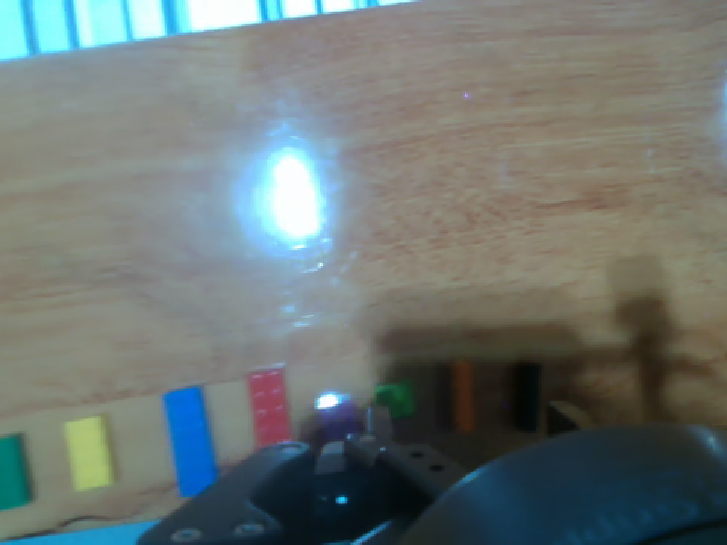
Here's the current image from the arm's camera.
> Camera-to-surface at (264, 186) range? Tell me briefly.
Depth: 32.6 cm.
> From the camera, how far is the surface at (58, 90)? Tell me briefly.
32.1 cm.
> What distance separates the surface at (185, 156) from the camera? Answer in a sentence.
It's 32.4 cm away.
> How far away does the surface at (514, 423) sit from the point where this was shot? Tell me briefly.
Around 33.3 cm.
> I want to know how far the surface at (264, 186) is from the surface at (249, 380). Tell me briefly.
Best guess: 9.2 cm.
> Estimate the distance between the camera and the surface at (562, 52). Tell me briefly.
Close to 33.3 cm.
